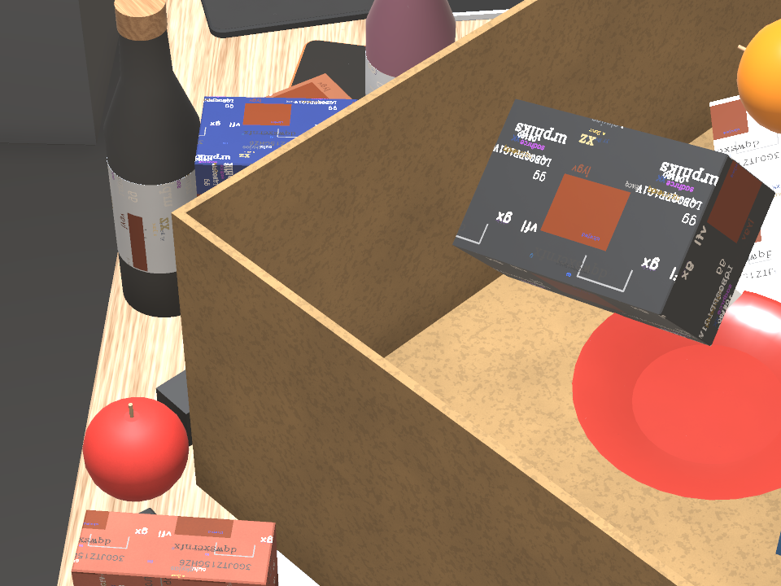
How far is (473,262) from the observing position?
4.157 feet

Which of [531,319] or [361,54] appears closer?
[531,319]

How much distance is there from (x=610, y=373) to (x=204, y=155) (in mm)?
268

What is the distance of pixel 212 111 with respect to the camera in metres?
1.159

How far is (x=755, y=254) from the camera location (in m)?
1.211

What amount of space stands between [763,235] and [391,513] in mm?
349

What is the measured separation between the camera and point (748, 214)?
106.8 centimetres

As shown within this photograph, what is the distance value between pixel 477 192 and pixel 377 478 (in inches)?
8.40

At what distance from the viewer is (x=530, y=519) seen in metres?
0.908

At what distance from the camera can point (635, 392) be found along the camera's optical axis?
109.6cm

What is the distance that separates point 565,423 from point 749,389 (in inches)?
5.95

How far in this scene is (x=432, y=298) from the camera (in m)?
1.252

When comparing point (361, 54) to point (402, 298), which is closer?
point (402, 298)

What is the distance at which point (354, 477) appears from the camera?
3.337 ft

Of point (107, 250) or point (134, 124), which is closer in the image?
point (134, 124)

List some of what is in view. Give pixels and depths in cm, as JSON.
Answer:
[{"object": "bottle", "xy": [149, 157], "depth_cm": 118.1}]

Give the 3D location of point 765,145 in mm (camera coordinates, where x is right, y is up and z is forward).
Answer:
(244, 96, 1256)

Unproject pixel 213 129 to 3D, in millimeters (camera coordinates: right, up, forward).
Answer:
(-105, 97, 1147)
